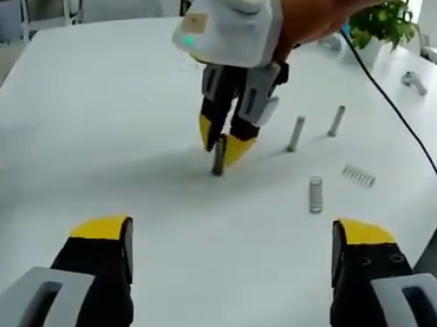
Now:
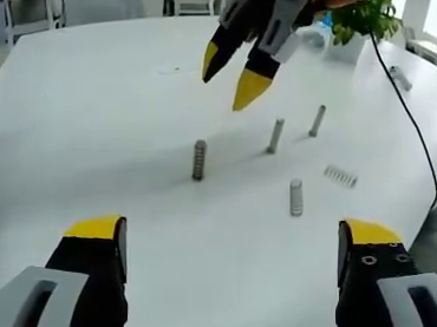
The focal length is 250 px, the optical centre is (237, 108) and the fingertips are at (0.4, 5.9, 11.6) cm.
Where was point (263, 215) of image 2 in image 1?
[280, 213]
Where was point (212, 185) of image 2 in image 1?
[230, 182]
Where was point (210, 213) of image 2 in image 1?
[228, 209]
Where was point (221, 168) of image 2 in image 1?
[240, 164]
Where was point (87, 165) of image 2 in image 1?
[101, 160]
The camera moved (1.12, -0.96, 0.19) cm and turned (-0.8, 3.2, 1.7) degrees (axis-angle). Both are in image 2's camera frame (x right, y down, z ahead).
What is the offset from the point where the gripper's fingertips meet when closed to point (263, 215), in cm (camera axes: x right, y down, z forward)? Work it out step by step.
Same point in image 1: (280, 213)
Lens distortion: small
Corrected for the turn = (280, 213) rotated by (0.8, -3.2, -1.7) degrees = (269, 207)
Parallax in y = 207 - 215 = -8 px, too small to triangulate
Estimated depth ≈ 27.4 cm
Right of the camera ≈ 3.1 cm
Down from the camera ≈ 12.6 cm
Offset = (right, down, depth) - fingertips = (3.1, 12.6, 27.4) - (0.4, 5.9, 11.6) = (2.7, 6.7, 15.8) cm
Would closing now pinch that exact spot? no
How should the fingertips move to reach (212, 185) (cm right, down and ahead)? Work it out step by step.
Same point in image 1: (230, 182)
Lens distortion: small
Corrected for the turn = (230, 182) rotated by (0.8, -3.2, -1.7) degrees = (218, 179)
Parallax in x = 218 - 212 = 6 px, too small to triangulate
Estimated depth ≈ 30.2 cm
Right of the camera ≈ -3.2 cm
Down from the camera ≈ 9.8 cm
Offset = (right, down, depth) - fingertips = (-3.2, 9.8, 30.2) - (0.4, 5.9, 11.6) = (-3.6, 3.9, 18.6) cm
Would closing now pinch that exact spot? no
